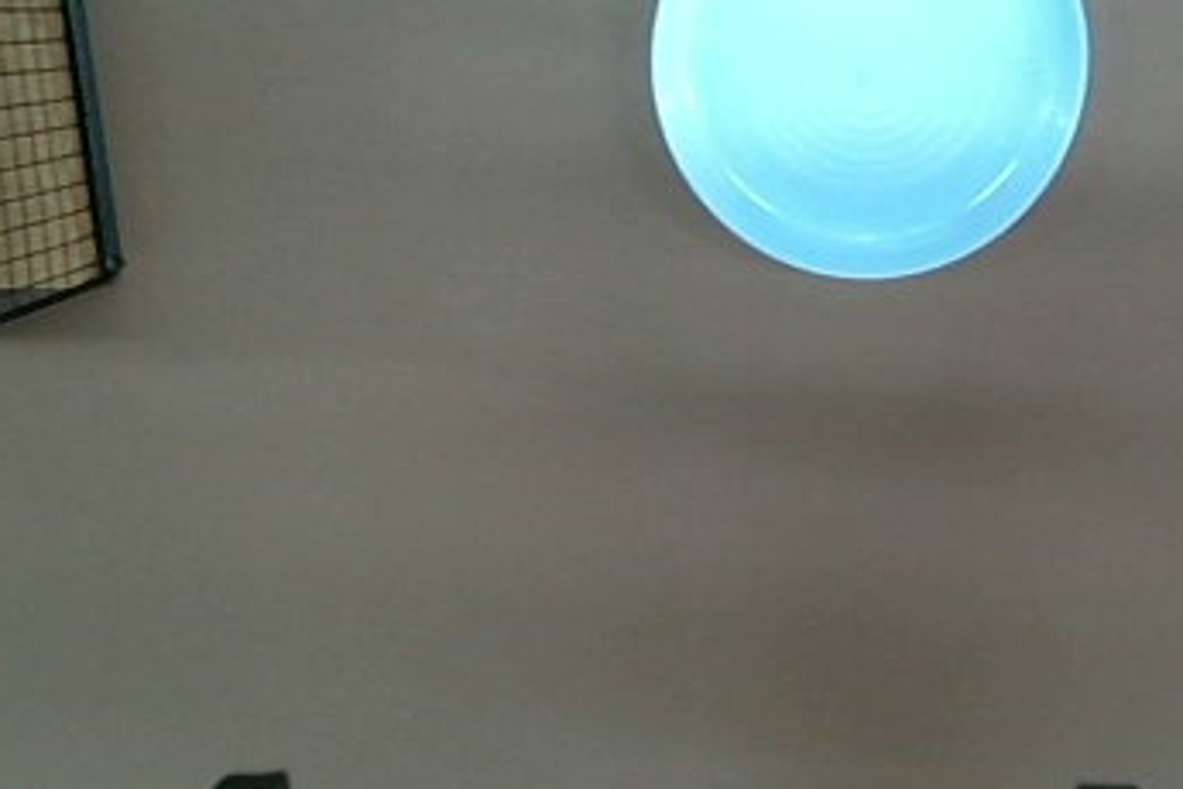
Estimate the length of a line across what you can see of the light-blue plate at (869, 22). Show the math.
Physical size: about 18.4 cm
Edge pixels: (653, 58), (1085, 58)
Size in pixels = 1085 - 653 = 432 px
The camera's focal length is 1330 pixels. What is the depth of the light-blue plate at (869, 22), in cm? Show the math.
Distance = focal length * physical size / size in pixels = 1330 * 18.4 / 432 = 56.6 cm
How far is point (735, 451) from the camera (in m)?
0.634
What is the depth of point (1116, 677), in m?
0.651
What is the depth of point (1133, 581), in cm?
63.7
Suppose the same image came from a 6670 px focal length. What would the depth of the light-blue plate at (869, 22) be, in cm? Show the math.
Distance = focal length * physical size / size in pixels = 6670 * 18.4 / 432 = 284.1 cm
